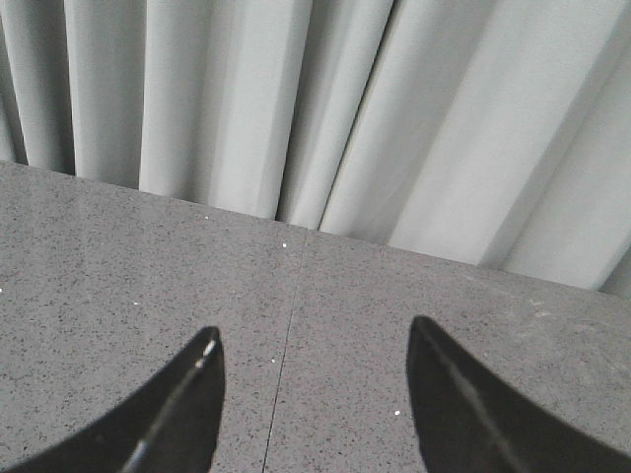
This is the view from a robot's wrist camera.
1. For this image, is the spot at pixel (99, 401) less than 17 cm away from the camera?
No
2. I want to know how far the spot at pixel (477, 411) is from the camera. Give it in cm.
7.4 cm
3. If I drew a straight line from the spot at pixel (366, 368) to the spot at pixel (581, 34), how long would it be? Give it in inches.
16.1 in
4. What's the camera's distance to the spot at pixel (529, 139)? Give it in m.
0.576 m
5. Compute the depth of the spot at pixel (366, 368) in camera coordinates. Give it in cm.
48.2 cm
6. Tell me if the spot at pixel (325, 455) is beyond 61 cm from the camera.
No
